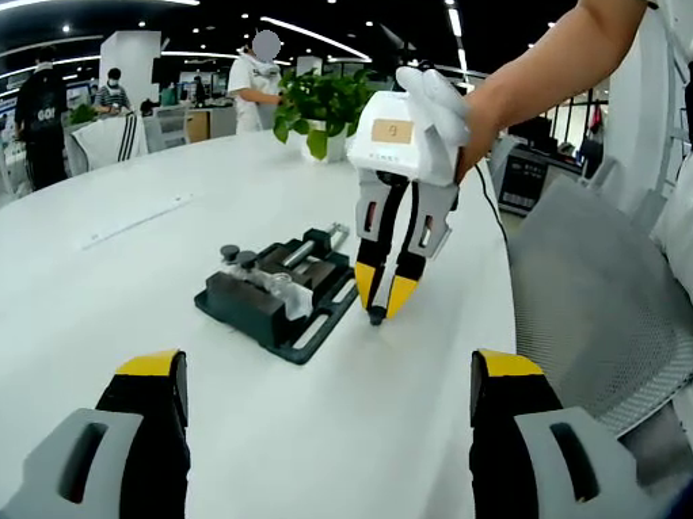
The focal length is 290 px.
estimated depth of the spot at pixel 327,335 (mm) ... 269
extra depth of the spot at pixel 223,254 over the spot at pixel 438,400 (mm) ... 37
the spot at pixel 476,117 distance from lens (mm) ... 211
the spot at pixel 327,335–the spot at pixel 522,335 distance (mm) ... 232
